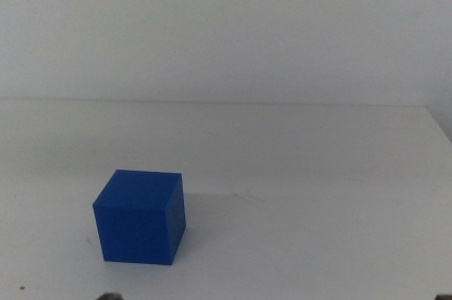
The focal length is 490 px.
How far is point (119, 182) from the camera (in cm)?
36.3
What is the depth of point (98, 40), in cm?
60.5
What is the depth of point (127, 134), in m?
0.56
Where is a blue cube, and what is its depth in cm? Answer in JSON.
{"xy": [137, 219], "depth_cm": 33.8}
